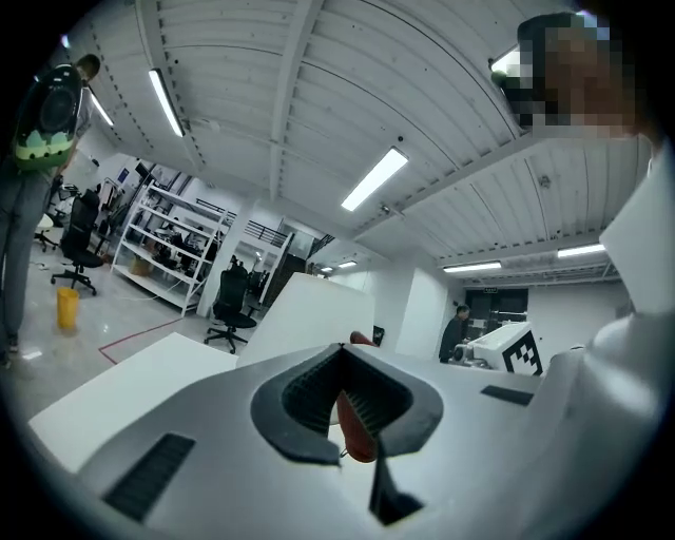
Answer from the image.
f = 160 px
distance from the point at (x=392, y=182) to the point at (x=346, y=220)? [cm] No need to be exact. About 138 centimeters.
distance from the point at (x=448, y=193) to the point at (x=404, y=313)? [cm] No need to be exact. About 214 centimeters.
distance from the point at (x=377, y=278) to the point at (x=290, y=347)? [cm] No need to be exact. About 389 centimeters.
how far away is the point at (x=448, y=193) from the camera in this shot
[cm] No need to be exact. About 151 centimeters.
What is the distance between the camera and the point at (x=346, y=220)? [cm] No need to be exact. About 318 centimeters.
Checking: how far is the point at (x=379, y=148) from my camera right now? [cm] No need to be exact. About 152 centimeters.
